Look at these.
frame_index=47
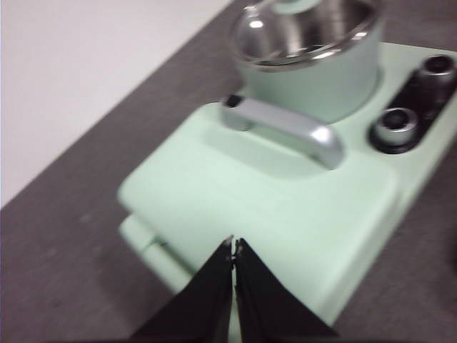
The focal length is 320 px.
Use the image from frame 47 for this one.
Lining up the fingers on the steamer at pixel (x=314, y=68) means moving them 74 millimetres right and 55 millimetres up.
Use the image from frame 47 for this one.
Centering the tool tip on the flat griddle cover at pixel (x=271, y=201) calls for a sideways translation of 33 millimetres right.
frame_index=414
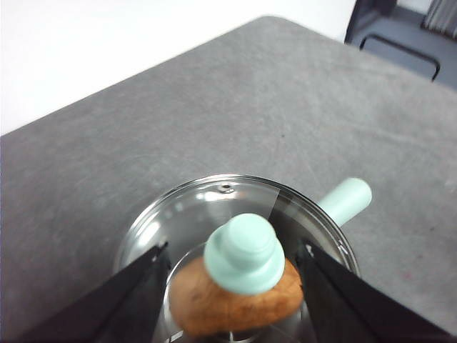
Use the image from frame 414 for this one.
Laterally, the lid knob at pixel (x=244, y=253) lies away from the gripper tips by 5 millimetres right.
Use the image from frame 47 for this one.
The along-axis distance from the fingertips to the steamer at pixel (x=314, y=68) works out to 213 millimetres.
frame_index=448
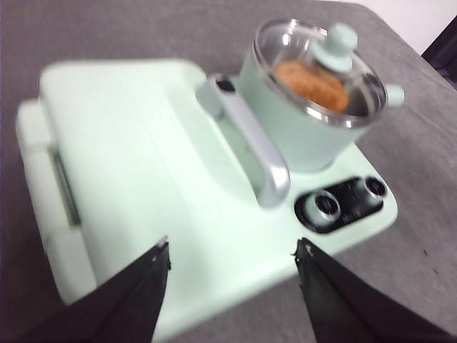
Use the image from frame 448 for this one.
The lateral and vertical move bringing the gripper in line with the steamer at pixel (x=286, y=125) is 50 millimetres right and 3 millimetres up.
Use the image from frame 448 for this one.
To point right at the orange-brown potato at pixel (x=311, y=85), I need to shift 79 millimetres right and 37 millimetres up.
